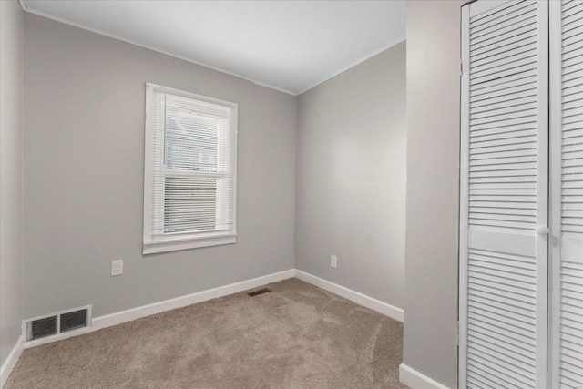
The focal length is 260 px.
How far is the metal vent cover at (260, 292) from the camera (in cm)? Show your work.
Endpoints: (248, 295), (270, 289)
True size: about 25.6 cm
Size in pixels = sqrt((270 - 248)^2 + (295 - 289)^2) = 23 px
Distance from the camera = focal length * true size / size in pixels = 260 * 25.6 / 23 = 289.4 cm
